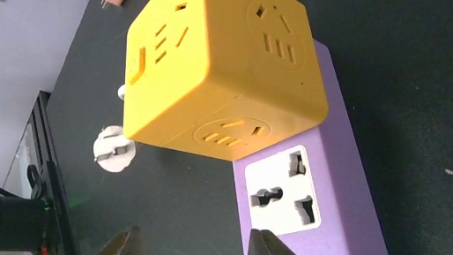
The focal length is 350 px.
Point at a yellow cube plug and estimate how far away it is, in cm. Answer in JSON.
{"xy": [225, 83], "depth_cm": 10.5}
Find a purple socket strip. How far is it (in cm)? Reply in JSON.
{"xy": [344, 251], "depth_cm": 11.8}
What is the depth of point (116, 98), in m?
0.374
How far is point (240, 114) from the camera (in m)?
0.121
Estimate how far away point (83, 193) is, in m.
0.388
